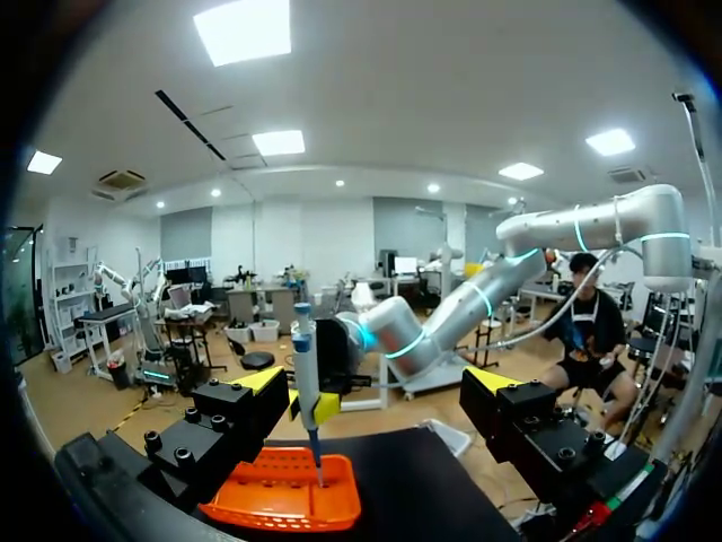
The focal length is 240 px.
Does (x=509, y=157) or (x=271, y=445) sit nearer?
(x=271, y=445)

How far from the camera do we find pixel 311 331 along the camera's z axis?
0.752 feet

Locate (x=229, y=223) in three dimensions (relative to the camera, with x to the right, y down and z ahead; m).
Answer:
(-3.146, -1.311, 4.499)

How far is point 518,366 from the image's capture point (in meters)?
2.18

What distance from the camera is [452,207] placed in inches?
218.47

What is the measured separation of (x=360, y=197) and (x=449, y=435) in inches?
189.57

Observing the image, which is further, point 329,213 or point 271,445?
point 329,213

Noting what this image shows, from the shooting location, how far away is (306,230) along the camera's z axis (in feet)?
15.66

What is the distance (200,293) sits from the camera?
3938mm

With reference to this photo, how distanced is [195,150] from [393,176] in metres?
3.06

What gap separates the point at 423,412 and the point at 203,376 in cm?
222.9

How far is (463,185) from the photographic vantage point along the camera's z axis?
13.313 feet

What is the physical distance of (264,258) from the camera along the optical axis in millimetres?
4594

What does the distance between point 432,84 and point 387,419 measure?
8.887ft

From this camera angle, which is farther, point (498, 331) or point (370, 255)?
point (370, 255)

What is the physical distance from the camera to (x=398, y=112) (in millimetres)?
1966

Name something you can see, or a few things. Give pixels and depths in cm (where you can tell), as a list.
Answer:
- pipette [305, 373]: 22.2 cm
- bin [282, 506]

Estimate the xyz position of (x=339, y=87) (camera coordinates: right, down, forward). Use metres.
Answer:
(-0.283, -1.650, 1.518)
